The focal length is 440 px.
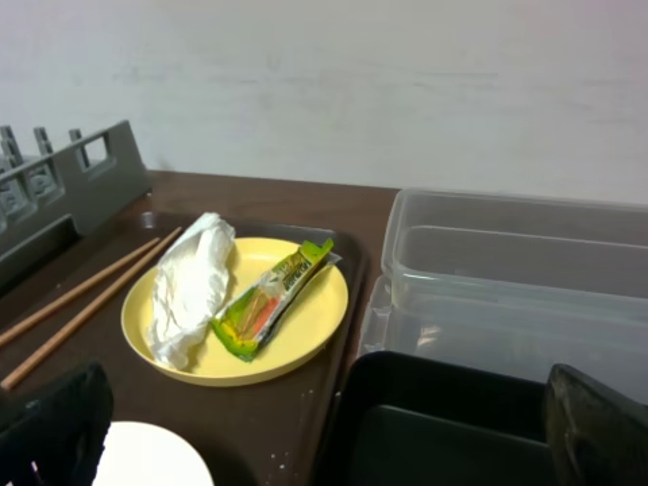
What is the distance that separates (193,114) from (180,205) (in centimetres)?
14.6

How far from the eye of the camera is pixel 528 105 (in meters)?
0.53

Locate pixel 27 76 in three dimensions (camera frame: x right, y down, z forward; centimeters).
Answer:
(-45.0, -25.3, 65.5)

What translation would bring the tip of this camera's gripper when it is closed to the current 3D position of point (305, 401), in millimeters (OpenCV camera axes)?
(-12, 73, 203)

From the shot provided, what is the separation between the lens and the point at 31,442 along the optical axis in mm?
70

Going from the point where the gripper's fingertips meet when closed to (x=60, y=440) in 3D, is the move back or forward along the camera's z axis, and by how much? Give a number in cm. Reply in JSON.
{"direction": "back", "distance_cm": 1.8}

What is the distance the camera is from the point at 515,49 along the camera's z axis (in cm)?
50.0

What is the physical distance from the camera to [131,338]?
12.94 inches

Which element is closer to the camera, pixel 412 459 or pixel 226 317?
pixel 412 459

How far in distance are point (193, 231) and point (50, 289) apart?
0.474ft

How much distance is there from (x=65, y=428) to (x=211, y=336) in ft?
0.91

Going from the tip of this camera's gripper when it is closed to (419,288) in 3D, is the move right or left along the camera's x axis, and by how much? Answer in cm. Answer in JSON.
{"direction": "right", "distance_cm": 5.6}

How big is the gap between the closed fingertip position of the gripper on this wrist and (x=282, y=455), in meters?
0.19

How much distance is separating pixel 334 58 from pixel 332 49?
0.01 meters

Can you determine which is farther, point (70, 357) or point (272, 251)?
point (272, 251)

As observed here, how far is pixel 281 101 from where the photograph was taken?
0.59 m

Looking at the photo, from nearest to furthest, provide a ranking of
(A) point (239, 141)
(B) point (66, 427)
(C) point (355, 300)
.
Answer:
(B) point (66, 427), (C) point (355, 300), (A) point (239, 141)

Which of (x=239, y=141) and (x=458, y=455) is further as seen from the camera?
(x=239, y=141)

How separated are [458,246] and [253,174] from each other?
37.4 cm

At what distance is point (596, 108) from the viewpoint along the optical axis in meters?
0.51

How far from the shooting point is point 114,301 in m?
0.39

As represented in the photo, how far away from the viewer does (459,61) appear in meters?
0.52

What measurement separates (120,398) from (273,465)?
12.0cm

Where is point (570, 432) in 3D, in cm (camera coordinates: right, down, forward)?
(4.5, 3.5, 7.9)

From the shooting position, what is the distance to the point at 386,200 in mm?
577

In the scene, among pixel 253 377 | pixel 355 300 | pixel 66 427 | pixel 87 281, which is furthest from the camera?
pixel 87 281

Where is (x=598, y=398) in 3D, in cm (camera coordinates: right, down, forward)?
(4.6, 2.6, 7.3)
